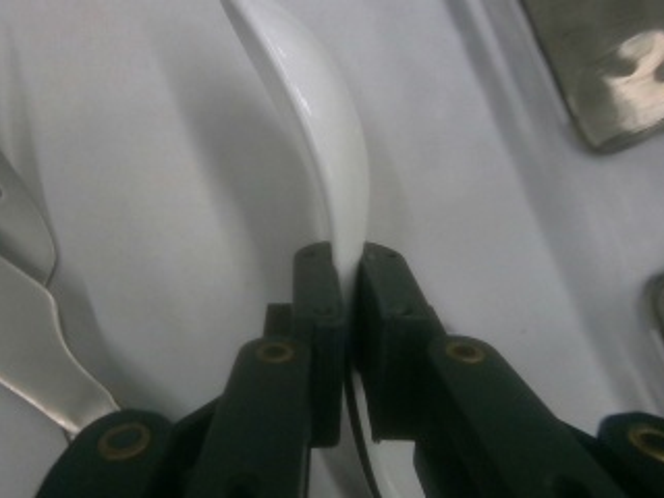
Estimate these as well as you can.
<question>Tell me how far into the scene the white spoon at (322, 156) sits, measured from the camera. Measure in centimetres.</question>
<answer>8.7 cm</answer>
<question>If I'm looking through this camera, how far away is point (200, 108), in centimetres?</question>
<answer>12.0 cm</answer>
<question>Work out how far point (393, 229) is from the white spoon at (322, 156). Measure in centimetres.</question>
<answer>4.6 cm</answer>
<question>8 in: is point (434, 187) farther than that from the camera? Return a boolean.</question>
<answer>false</answer>
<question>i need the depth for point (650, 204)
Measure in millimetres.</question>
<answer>149 mm</answer>
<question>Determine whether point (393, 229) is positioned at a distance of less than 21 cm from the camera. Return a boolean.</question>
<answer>true</answer>
